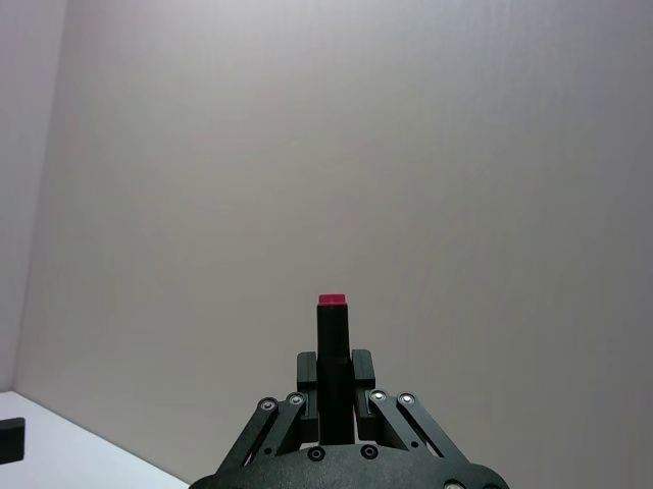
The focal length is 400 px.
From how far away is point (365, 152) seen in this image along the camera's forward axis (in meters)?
0.440

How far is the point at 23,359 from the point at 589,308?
2.948 ft

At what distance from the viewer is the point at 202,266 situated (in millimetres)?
542

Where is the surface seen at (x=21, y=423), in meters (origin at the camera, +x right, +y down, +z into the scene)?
(-0.140, 0.083, 0.185)

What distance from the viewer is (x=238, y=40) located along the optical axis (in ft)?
1.786

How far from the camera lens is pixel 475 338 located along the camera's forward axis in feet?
1.204

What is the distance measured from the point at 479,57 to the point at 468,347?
0.919 ft

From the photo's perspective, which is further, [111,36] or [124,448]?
[111,36]

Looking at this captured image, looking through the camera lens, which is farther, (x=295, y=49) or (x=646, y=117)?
(x=295, y=49)

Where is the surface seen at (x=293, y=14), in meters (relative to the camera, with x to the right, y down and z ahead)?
(-0.038, -0.292, 0.504)

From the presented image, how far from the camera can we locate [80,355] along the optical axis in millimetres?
661

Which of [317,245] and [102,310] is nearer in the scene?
[317,245]

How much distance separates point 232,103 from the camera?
54.0 cm

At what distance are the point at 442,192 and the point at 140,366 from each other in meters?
0.488

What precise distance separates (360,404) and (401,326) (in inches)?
10.76

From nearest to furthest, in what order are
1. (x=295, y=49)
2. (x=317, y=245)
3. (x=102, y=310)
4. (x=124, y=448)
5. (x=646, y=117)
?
(x=646, y=117)
(x=317, y=245)
(x=295, y=49)
(x=124, y=448)
(x=102, y=310)

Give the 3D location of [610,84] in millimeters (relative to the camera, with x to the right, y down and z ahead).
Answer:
(241, -135, 334)

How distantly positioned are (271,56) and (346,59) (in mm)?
111

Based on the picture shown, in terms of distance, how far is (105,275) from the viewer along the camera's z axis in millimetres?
645

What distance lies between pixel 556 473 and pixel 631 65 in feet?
1.121

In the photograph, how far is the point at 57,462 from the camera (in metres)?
0.527

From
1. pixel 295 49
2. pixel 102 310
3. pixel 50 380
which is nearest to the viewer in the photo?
pixel 295 49

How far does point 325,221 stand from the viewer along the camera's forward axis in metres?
0.456
